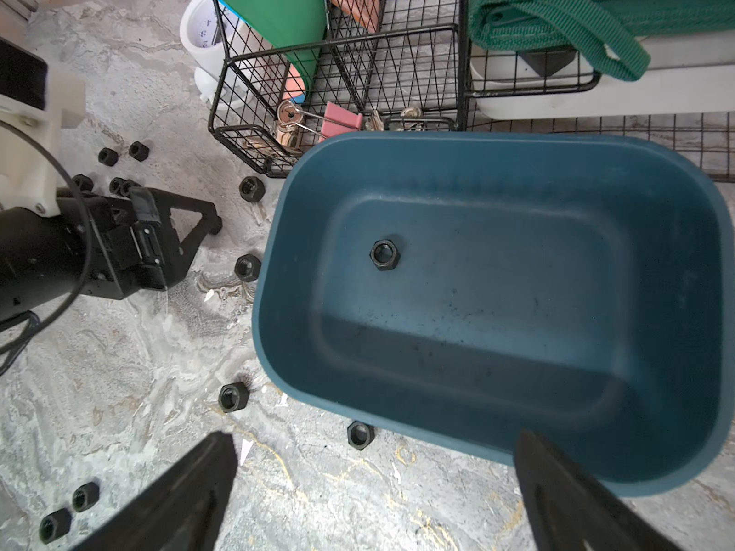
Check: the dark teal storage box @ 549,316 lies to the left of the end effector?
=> no
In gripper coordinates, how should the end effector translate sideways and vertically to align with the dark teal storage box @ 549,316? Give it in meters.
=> right by 0.118 m and down by 0.034 m
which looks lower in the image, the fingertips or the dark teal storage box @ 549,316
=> the fingertips
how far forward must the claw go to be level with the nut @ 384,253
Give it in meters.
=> 0.171 m
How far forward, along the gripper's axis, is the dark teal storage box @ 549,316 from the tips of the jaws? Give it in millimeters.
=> 118 mm
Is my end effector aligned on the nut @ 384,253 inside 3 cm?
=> yes
